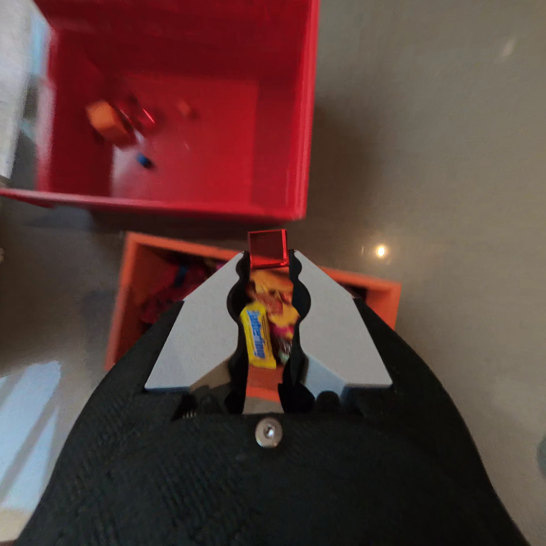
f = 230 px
<question>Can you tell me which is farther away, the spot at pixel 119,203 or the spot at pixel 325,120? Tell me briefly.</question>
<answer>Looks like the spot at pixel 325,120.</answer>
<question>How far back from the lens is the spot at pixel 435,32, in cm? A rough figure will do. Answer in a sentence.</question>
<answer>It's 31 cm away.</answer>
<question>What is the distance between the camera and the spot at pixel 359,260, in cm? A rough figure will do. Answer in a sentence.</question>
<answer>The camera is 31 cm from the spot at pixel 359,260.</answer>
